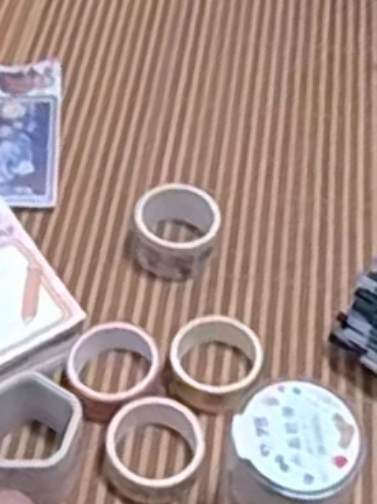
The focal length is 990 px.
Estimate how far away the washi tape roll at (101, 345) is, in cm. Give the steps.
Edges: (73, 393), (152, 337)
Physical span ≈ 3.9 cm
Span in pixels = √((152 − 73)² + (393 − 337)²) = 97 px
Distance = focal length × physical span ÷ span in pixels = 990 × 3.9 ÷ 97 = 39.8 cm
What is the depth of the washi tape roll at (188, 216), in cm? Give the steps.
Edges: (175, 183), (175, 280)
Physical span ≈ 4.3 cm
Span in pixels = 280 − 183 = 97 px
Distance = focal length × physical span ÷ span in pixels = 990 × 4.3 ÷ 97 = 43.9 cm
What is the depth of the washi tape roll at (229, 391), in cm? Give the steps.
Edges: (215, 315), (215, 413)
Physical span ≈ 4.0 cm
Span in pixels = 413 − 315 = 98 px
Distance = focal length × physical span ÷ span in pixels = 990 × 4.0 ÷ 98 = 40.4 cm
